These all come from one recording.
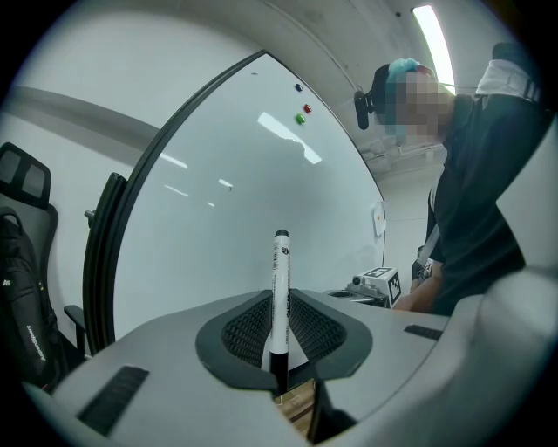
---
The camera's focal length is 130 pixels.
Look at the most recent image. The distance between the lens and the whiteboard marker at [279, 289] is 10.8cm.
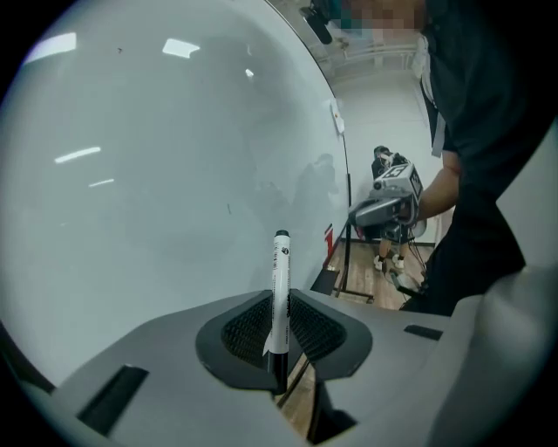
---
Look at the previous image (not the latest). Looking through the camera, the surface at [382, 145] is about 159.2cm away.
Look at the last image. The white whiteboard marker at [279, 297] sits 10.5cm from the camera.
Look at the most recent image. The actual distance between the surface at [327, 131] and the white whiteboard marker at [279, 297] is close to 53.5cm.
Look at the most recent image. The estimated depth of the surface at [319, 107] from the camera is 34.1cm.
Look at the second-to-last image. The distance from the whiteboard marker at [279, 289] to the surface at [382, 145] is 258.2cm.
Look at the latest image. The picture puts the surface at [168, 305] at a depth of 6.6cm.
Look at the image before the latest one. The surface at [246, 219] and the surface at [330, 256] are 25.2cm apart.
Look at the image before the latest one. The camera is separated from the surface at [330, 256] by 33.5cm.
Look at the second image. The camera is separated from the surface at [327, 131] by 40.8cm.
